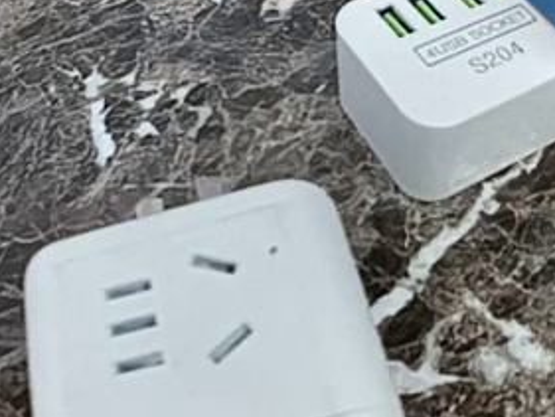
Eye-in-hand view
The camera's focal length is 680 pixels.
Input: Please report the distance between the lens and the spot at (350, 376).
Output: 3.7 in
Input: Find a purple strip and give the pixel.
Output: The camera can't see the purple strip from here.
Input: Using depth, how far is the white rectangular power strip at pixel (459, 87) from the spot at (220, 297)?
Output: 3.2 in
